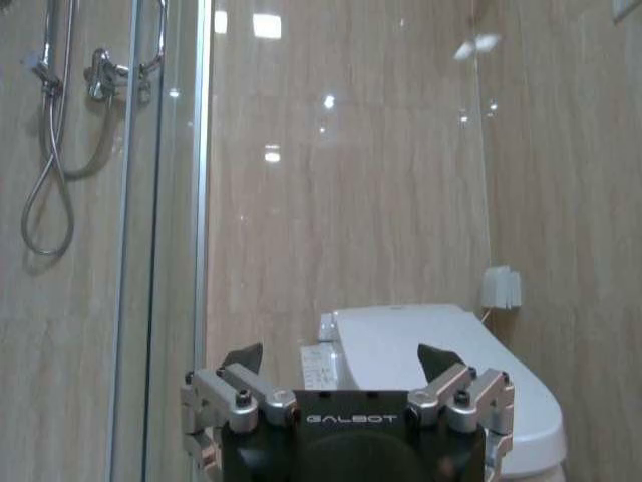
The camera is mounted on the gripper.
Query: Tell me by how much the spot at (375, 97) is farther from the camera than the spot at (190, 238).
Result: The spot at (375, 97) sits 19.3 cm further back.
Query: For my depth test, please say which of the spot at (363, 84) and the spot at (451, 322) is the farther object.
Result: The spot at (363, 84) is the more distant one.
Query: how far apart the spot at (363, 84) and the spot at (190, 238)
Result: 79.2 cm or so.
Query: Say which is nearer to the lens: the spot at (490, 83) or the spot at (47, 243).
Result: The spot at (47, 243) is closest.
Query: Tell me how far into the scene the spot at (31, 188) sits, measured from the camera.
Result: About 105.6 cm.
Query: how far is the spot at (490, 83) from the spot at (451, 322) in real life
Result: Roughly 84.6 cm.
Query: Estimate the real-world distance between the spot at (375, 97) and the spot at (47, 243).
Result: My estimate is 120.9 cm.
